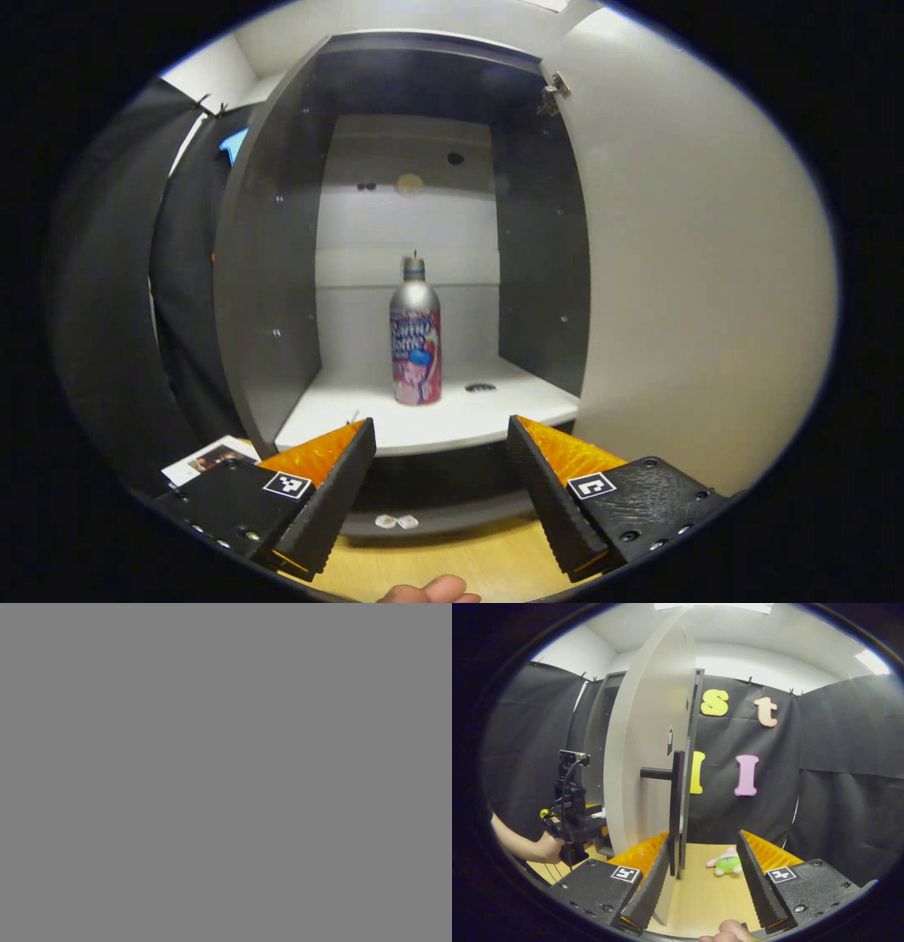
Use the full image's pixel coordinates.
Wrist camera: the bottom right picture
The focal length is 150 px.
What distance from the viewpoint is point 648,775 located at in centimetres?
14.1

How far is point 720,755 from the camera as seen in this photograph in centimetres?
91.7

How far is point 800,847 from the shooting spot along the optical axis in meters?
0.636

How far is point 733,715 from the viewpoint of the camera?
2.962ft

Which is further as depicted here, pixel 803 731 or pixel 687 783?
pixel 803 731

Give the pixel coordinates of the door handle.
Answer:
(674,810)

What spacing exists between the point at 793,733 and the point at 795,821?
0.726 m

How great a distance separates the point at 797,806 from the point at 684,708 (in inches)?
41.05

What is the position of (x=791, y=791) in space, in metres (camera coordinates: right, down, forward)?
(0.772, 0.144, 0.815)

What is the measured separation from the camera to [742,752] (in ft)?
2.925

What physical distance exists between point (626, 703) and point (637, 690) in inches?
0.62

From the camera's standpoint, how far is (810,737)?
26.77 inches

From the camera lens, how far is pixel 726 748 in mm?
911

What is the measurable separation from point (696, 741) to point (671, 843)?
2.895ft

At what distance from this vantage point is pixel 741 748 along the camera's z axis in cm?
89.3

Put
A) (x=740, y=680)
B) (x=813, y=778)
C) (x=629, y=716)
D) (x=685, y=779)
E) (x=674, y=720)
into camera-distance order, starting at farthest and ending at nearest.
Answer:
1. (x=740, y=680)
2. (x=813, y=778)
3. (x=685, y=779)
4. (x=674, y=720)
5. (x=629, y=716)

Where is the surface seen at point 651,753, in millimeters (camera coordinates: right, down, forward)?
(-31, -24, 168)

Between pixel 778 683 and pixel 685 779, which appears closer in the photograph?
pixel 685 779
